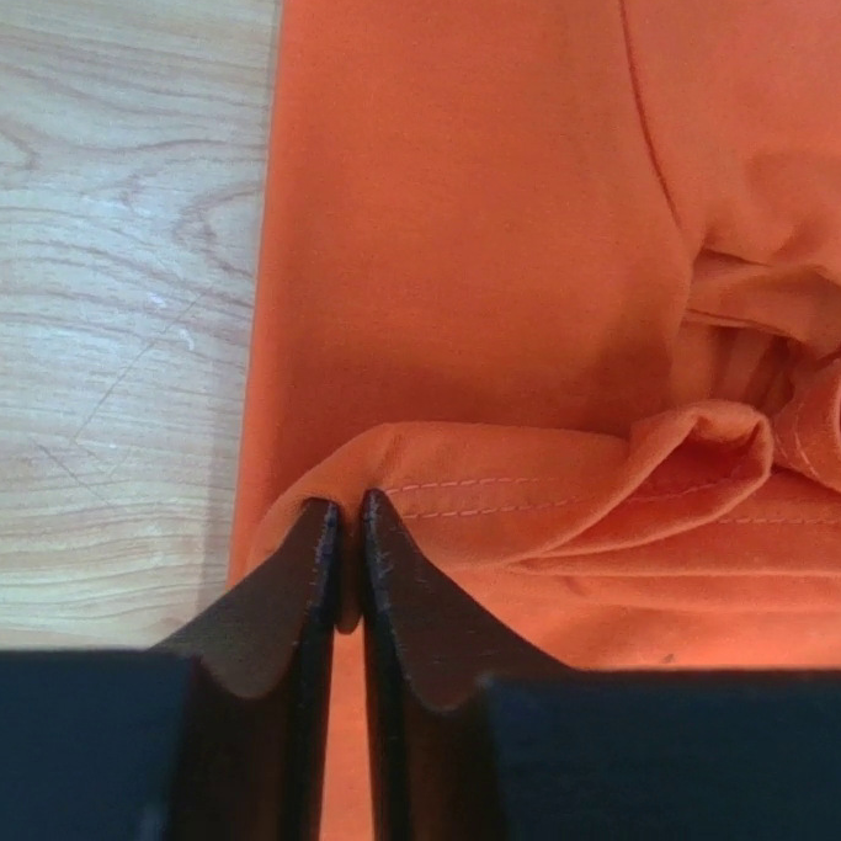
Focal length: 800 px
What forward distance along the approach axis separates the fingertips from the orange fabric at pixel (635, 168)?
=> 0.059 m
what sideways move puts the gripper in line with the orange fabric at pixel (635, 168)?
=> Right 0.057 m
